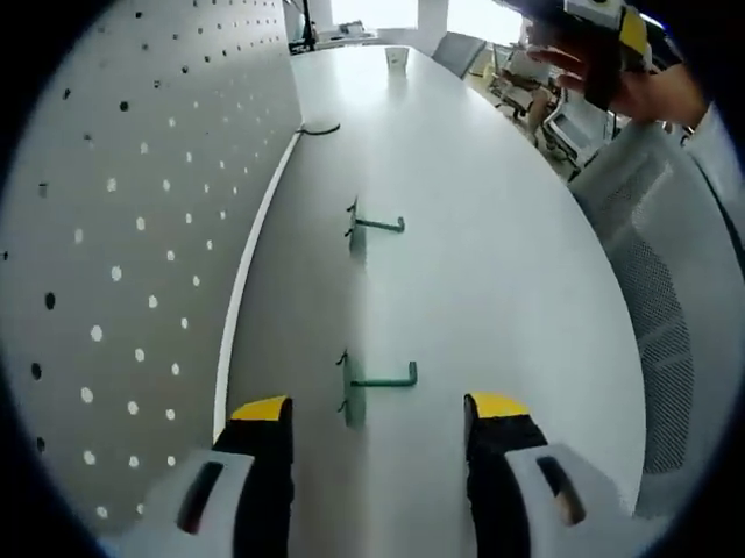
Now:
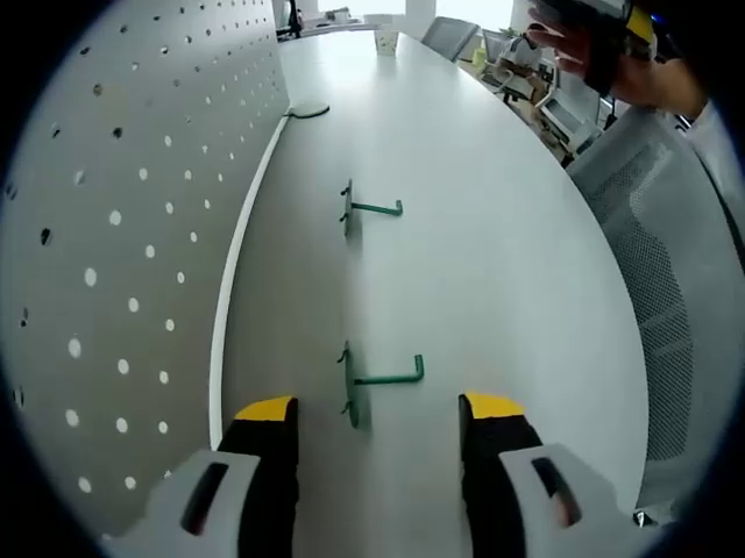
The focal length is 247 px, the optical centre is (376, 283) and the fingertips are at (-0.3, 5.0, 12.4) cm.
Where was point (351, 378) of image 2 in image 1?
[348, 380]
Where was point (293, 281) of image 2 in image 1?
[300, 291]
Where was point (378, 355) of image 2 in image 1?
[376, 359]
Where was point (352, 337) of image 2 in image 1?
[351, 343]
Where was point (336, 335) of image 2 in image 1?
[337, 340]
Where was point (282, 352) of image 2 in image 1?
[285, 355]
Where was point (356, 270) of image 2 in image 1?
[359, 281]
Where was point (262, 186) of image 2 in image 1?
[273, 201]
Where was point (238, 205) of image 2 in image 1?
[250, 217]
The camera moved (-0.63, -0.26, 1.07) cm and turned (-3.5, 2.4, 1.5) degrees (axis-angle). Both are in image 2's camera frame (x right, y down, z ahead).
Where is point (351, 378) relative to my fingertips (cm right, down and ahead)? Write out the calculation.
Same point in image 1: (348, 380)
Lens distortion: too large to triangulate
Estimated depth ≈ 12.3 cm
Right of the camera ≈ -1.3 cm
Down from the camera ≈ 5.0 cm
Offset = (right, down, depth) - fingertips = (-1.3, 5.0, 12.3) - (-0.3, 5.0, 12.4) = (-1.0, 0.0, -0.1) cm
If I closed now, would that point be between the fingertips? yes
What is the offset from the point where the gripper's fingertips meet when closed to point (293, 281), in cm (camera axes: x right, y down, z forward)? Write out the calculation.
Same point in image 1: (300, 291)
Lens distortion: small
Corrected for the turn = (300, 291) rotated by (3.5, -2.4, -1.5) degrees = (289, 278)
Shift in x = 289 - 293 = -4 px, too small to triangulate
Estimated depth ≈ 15.2 cm
Right of the camera ≈ -5.3 cm
Down from the camera ≈ -0.1 cm
Offset = (right, down, depth) - fingertips = (-5.3, -0.1, 15.2) - (-0.3, 5.0, 12.4) = (-5.0, -5.1, 2.8) cm
If I closed now, would that point be between the fingertips? no
